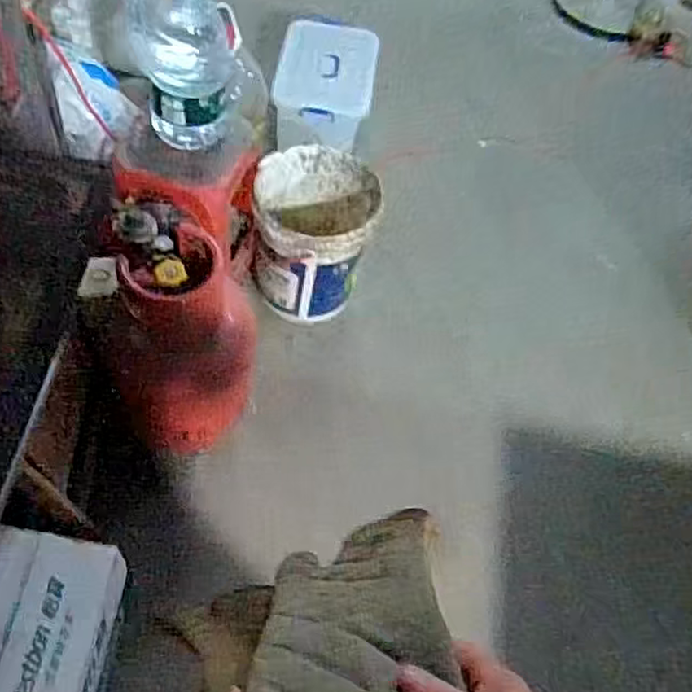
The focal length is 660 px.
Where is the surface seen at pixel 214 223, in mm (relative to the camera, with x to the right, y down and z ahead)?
(-316, -288, 1551)

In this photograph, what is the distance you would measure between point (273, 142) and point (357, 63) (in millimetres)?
347

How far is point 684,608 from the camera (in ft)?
5.53

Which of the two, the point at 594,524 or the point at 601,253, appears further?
the point at 601,253

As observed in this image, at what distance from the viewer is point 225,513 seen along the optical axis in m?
1.59

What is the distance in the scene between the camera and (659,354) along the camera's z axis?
7.432 ft

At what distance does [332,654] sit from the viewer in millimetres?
463

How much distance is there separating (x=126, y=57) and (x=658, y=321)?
6.372ft

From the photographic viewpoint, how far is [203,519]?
1489mm

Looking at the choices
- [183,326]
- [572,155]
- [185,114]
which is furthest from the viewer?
[572,155]

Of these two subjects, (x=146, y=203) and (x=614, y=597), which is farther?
(x=614, y=597)

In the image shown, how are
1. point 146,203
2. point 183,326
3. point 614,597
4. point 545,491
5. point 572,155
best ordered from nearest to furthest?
point 183,326 → point 146,203 → point 614,597 → point 545,491 → point 572,155

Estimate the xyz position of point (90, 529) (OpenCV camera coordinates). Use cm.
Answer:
(-55.5, 39.7, 134.2)

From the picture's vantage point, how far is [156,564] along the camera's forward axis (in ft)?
4.62

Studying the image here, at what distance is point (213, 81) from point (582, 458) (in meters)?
1.37

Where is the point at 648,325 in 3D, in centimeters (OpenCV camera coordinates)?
(97.2, -5.9, 229.2)

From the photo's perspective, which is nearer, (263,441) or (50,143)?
(50,143)

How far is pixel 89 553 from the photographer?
1119 mm

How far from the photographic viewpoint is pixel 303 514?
1610 mm

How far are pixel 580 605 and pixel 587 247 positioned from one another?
1.18m

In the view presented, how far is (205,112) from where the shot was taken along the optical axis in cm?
148.1

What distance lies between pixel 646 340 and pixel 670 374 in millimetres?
136

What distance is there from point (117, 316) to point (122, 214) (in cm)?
20.0
